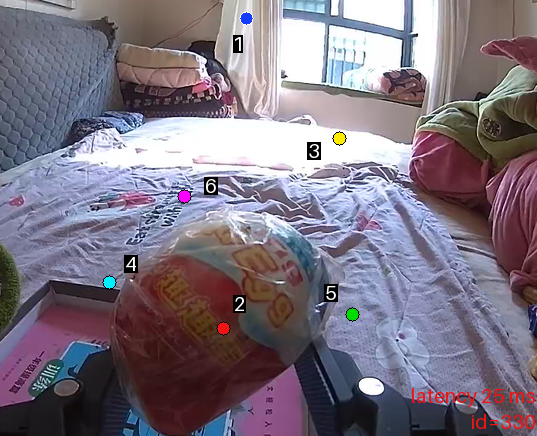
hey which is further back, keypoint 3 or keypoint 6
Keypoint 3

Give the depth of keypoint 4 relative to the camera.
Around 39.1 cm

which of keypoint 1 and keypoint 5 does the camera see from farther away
Keypoint 1

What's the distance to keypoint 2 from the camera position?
Around 7.5 cm

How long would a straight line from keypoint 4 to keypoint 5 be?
Around 30.2 cm

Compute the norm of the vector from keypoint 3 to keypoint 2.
Around 133.5 cm

